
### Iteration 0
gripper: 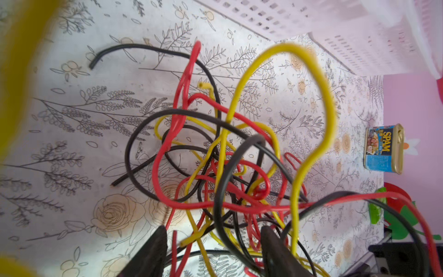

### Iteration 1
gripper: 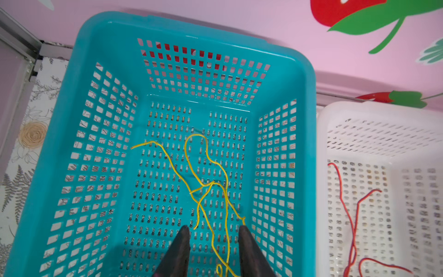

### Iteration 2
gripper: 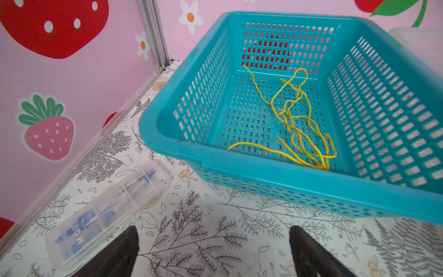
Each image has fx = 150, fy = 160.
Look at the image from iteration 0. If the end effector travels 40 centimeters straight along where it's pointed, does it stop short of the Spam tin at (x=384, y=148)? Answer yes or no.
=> No
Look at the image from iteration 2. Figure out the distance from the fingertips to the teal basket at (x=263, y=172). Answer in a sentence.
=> The teal basket at (x=263, y=172) is 5 centimeters away.
